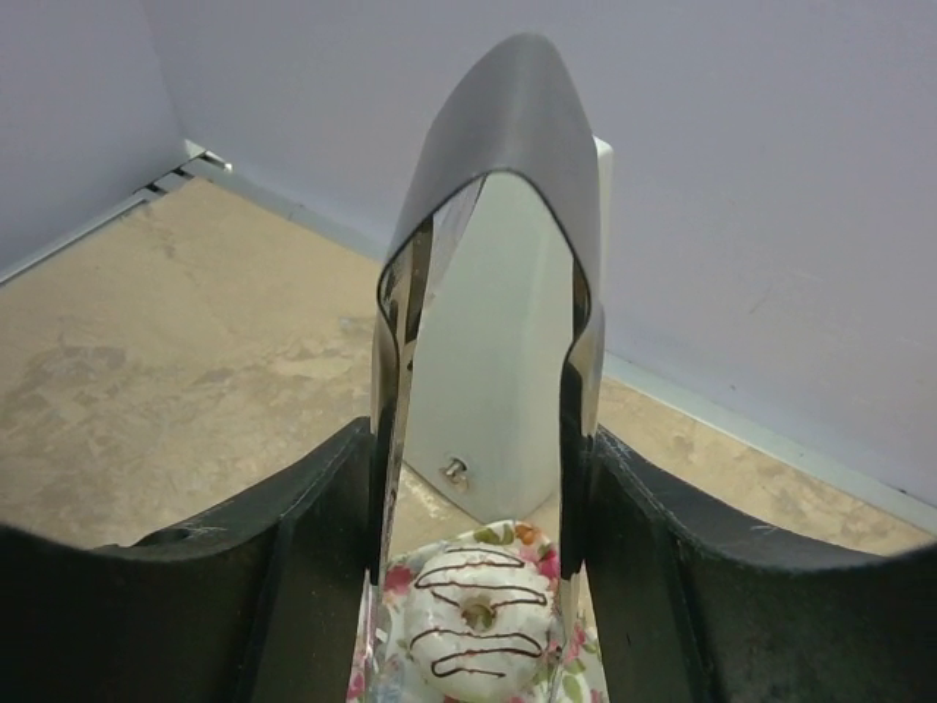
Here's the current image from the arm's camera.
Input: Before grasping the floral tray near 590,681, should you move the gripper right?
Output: yes
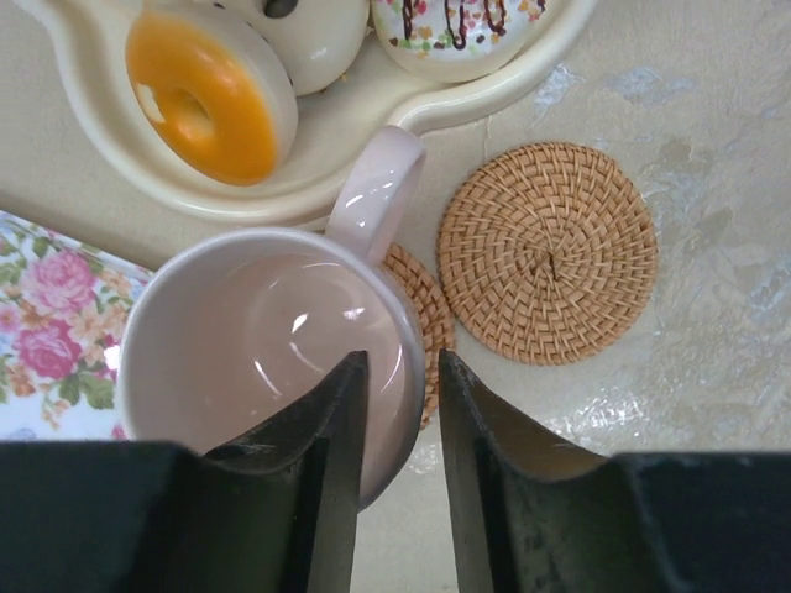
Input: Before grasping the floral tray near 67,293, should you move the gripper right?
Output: no
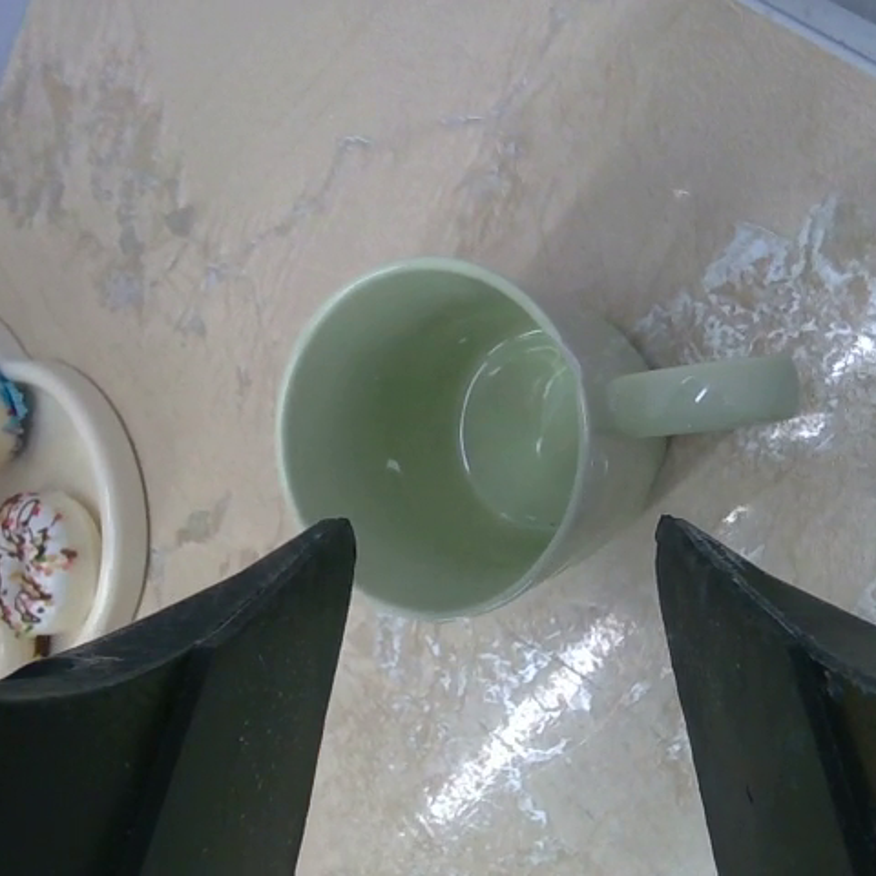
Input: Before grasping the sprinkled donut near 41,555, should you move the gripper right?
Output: no
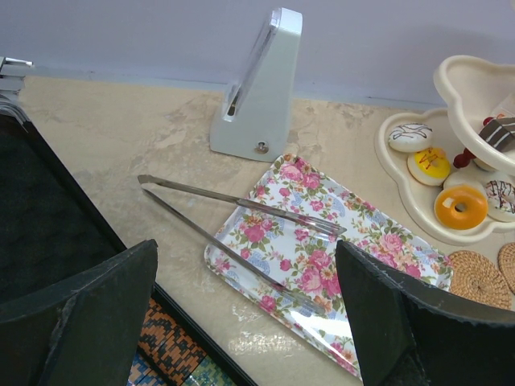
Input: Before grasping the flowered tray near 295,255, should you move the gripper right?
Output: yes
